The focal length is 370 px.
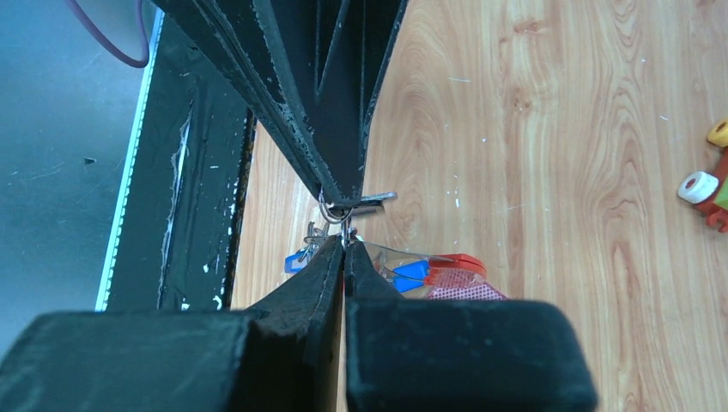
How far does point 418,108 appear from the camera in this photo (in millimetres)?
382

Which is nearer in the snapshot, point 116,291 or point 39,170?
point 116,291

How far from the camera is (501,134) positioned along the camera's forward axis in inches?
14.50

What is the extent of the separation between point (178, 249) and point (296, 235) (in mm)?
121

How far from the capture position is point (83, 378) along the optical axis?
0.098 ft

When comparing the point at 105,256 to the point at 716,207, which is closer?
the point at 716,207

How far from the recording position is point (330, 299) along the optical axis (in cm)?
8.8

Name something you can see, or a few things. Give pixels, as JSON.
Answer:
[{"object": "pink foil packet", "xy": [464, 293]}, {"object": "keyring", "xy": [330, 210]}]

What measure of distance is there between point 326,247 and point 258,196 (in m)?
0.261

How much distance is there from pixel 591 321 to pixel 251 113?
1.275ft

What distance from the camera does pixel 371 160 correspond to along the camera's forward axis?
0.374 m

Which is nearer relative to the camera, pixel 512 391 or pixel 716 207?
pixel 512 391

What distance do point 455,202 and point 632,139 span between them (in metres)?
0.184

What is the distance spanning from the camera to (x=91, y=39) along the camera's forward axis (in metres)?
0.435

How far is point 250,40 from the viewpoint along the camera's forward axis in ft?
0.293

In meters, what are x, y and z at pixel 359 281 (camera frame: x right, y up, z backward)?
(0.000, -0.021, -0.098)

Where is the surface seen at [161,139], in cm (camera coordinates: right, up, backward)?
(-21.4, 6.9, -39.5)

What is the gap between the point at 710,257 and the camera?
0.326 meters
